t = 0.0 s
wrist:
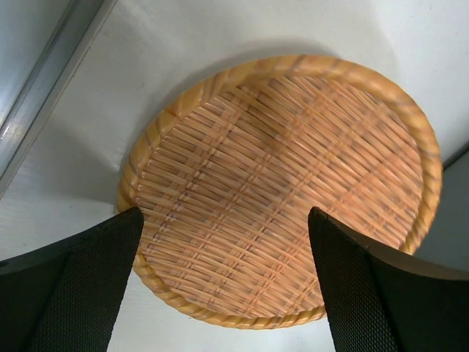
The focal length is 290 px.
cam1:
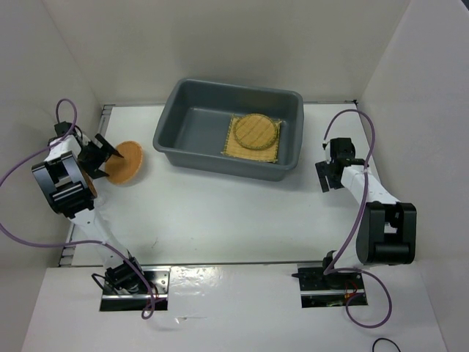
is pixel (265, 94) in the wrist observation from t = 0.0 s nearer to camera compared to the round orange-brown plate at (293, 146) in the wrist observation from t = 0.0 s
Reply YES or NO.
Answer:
YES
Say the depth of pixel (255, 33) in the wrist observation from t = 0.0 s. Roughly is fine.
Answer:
~5 in
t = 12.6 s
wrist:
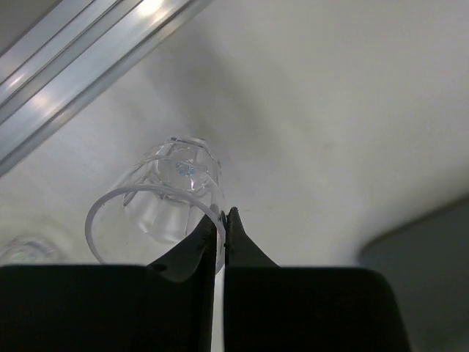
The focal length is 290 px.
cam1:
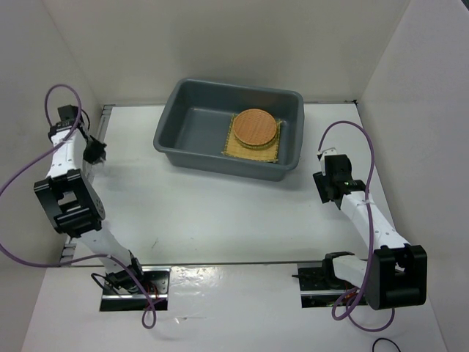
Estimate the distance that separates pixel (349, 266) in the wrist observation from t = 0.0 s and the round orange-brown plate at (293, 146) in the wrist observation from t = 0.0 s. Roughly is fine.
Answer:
~3 in
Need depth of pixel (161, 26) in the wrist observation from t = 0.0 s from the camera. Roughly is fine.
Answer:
~4 in
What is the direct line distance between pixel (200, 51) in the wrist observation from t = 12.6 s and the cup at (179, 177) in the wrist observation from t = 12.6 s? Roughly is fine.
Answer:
~4 in
